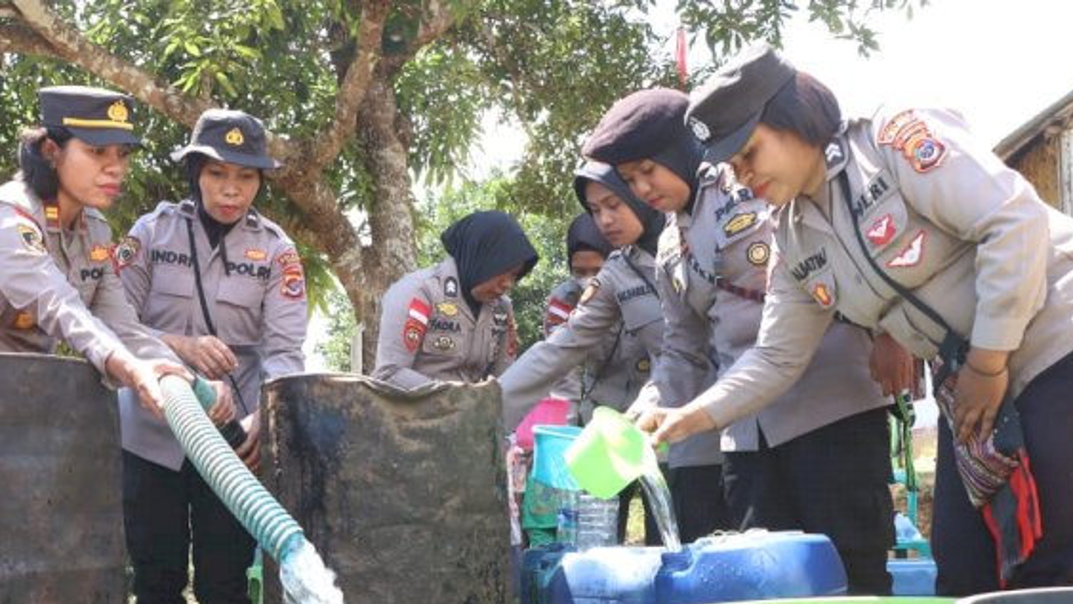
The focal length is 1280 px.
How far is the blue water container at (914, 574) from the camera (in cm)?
403.5
